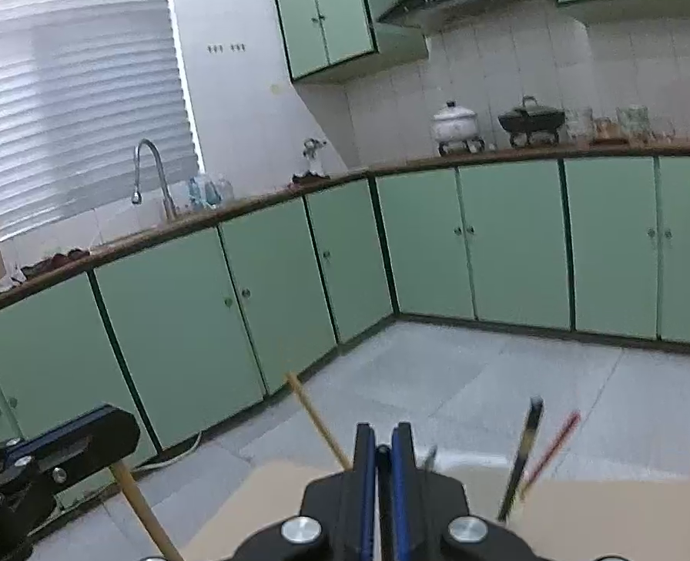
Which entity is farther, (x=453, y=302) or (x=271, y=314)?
(x=453, y=302)

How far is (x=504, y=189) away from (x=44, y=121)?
1.935 metres

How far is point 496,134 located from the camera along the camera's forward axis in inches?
88.67

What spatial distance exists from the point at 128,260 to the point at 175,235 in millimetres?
191

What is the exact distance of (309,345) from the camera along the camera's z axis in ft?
6.502

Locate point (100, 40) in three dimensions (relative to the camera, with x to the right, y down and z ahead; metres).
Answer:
(-1.133, -1.117, 1.756)

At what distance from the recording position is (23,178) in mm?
1586

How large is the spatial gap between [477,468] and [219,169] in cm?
215.2

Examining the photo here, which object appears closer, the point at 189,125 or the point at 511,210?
the point at 511,210

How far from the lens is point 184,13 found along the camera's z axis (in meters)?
2.020

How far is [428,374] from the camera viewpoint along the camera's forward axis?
5.926ft

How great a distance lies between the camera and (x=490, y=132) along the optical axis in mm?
2270

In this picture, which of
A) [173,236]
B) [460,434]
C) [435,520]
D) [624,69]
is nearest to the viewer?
[435,520]

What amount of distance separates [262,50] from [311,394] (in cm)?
183.2

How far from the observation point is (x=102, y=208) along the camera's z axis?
1848 mm

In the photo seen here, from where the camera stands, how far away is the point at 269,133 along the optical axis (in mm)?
2443

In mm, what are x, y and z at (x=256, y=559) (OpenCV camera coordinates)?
(-16, 46, 68)

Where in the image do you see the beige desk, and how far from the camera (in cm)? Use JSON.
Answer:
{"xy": [665, 543], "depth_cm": 31.7}
